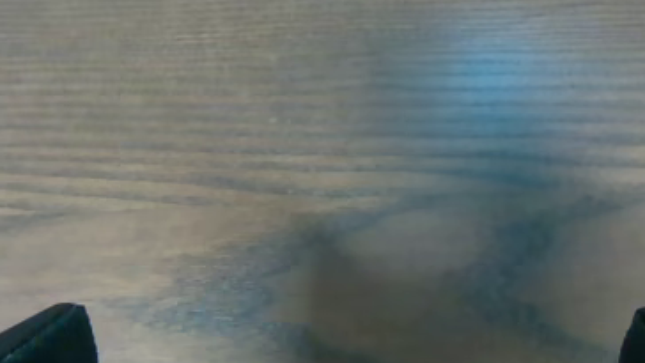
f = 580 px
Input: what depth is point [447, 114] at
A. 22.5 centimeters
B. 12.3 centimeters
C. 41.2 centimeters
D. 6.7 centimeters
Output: A.
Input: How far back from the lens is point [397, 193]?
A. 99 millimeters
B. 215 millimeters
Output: B.
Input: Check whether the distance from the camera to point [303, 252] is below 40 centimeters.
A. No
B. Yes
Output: B.
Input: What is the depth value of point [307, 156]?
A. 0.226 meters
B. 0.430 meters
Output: A.
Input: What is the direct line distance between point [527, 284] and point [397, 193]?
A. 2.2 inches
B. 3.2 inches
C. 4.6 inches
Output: A.
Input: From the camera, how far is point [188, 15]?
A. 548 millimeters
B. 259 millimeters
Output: B.
